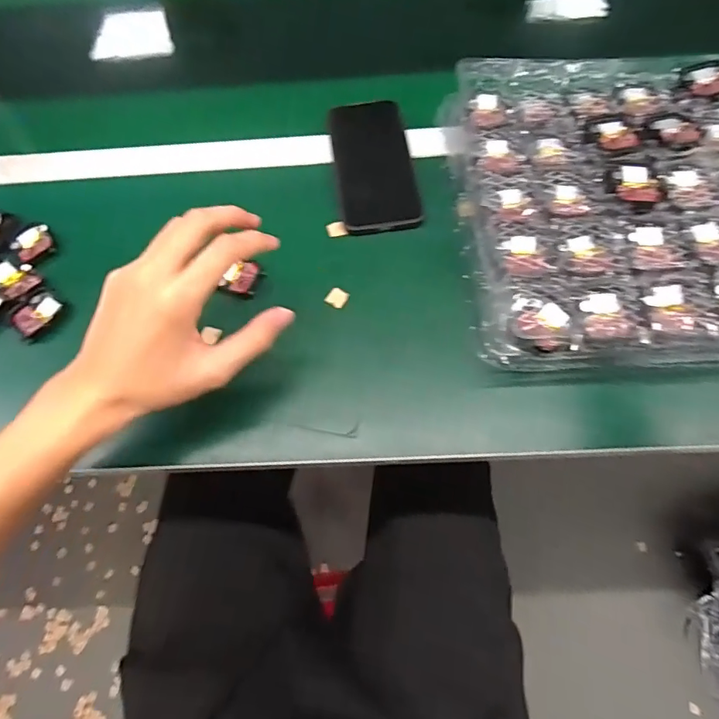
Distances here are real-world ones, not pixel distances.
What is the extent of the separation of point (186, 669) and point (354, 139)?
50.8cm

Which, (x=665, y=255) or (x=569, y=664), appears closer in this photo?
(x=665, y=255)

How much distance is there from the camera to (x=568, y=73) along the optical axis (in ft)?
1.48

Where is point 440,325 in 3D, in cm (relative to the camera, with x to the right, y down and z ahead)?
(6.8, -3.3, 42.8)

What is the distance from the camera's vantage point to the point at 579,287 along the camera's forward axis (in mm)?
371

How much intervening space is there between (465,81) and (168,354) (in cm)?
36.7

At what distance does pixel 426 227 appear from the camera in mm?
450

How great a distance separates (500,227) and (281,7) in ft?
2.72

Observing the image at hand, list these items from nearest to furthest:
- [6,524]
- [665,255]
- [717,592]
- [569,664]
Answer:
[6,524]
[665,255]
[717,592]
[569,664]

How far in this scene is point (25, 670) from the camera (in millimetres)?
999

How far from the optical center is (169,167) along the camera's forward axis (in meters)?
0.47

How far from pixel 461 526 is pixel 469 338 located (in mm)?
187

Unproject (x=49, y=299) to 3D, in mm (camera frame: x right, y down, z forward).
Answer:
(-283, -58, 432)

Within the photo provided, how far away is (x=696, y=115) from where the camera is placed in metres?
0.43

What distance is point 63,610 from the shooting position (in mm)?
1035

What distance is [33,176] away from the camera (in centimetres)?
49.8

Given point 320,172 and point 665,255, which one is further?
point 320,172

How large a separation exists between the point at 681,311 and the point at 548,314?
96 mm

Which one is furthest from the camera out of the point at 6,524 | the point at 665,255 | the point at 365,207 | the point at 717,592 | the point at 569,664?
the point at 569,664

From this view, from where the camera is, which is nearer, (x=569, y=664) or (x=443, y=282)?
(x=443, y=282)

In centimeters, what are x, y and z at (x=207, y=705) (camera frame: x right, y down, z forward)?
(-12.7, 27.7, 43.8)

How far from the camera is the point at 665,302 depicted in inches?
14.85

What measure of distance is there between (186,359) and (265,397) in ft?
0.34
